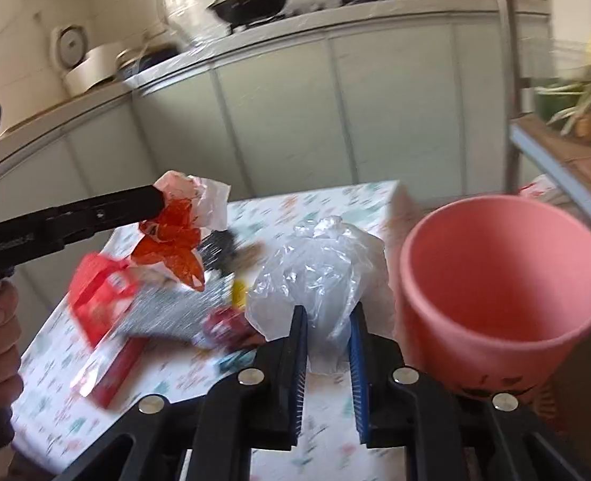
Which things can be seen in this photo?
Black grippers, plastic wrappers, a patterned cloth, a pink bin
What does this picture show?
Black robotic grippers hold crumpled wrappers over a patterned tablecloth strewn with other items, next to a round pink bin.
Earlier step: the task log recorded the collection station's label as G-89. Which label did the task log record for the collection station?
The collection station's label was G-89.
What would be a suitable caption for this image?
Robot grippers clearing up wrappers
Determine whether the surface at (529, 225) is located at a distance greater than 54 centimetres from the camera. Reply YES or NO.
NO
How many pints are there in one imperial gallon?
Eight pints
